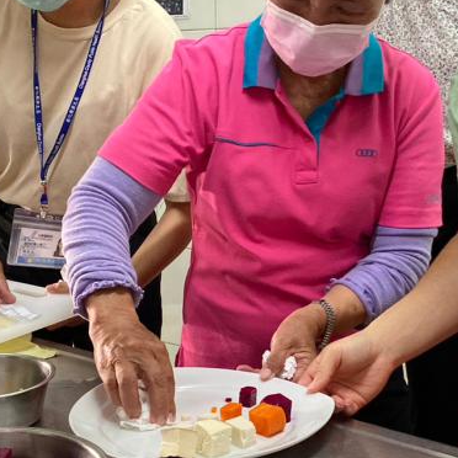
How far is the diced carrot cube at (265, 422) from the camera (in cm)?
113.1
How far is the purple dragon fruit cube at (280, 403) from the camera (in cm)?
117.5
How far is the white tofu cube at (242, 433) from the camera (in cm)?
110.8
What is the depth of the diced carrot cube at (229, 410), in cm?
118.3
